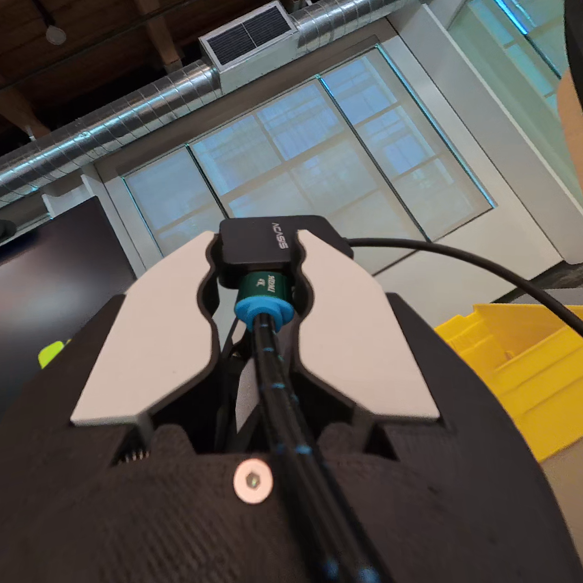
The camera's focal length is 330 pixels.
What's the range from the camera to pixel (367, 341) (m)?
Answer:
About 0.08 meters from the camera.
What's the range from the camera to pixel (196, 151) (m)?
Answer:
About 3.07 meters from the camera.
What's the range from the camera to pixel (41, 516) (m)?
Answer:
About 0.05 meters from the camera.
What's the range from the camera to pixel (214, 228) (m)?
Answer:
About 3.07 meters from the camera.
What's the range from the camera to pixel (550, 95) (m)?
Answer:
About 3.42 meters from the camera.
